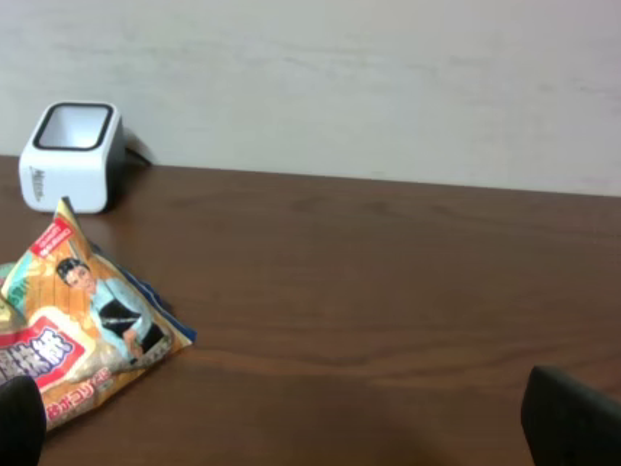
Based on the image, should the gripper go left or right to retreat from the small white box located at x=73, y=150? Right.
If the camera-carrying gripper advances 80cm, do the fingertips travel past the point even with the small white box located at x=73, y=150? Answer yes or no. Yes.
